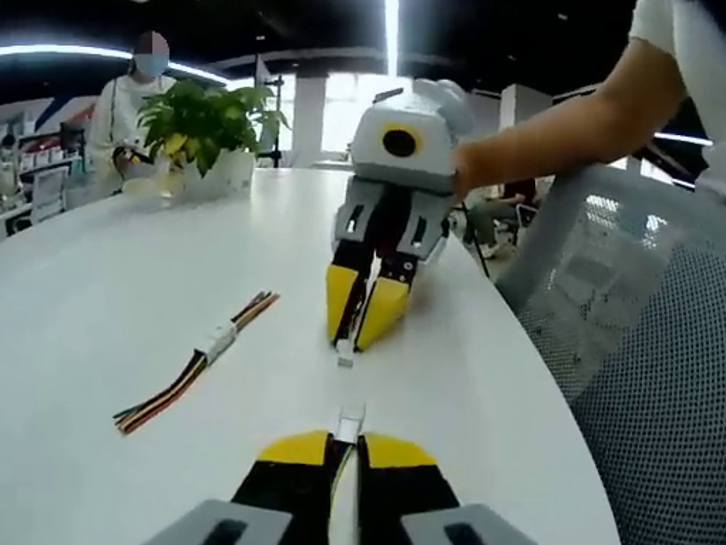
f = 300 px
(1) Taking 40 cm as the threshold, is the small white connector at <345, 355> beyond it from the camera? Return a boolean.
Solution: false
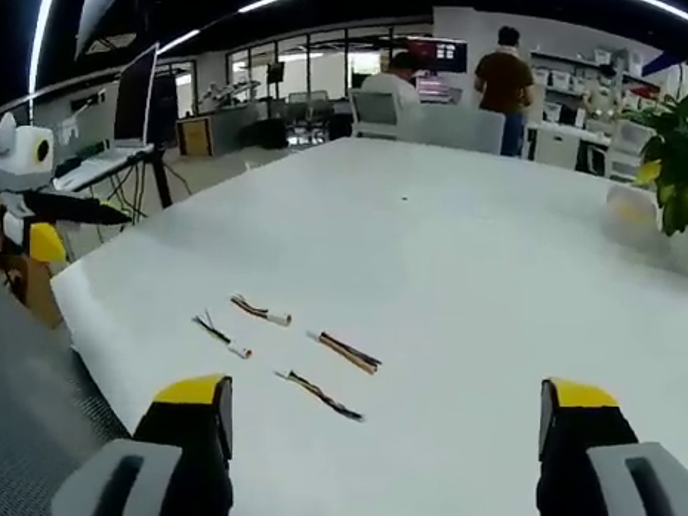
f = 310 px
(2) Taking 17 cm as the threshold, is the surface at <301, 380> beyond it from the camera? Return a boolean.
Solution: true
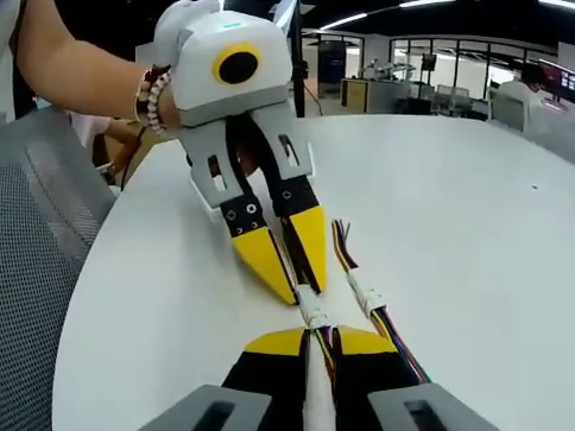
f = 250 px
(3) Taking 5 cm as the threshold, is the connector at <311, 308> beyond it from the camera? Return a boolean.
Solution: true
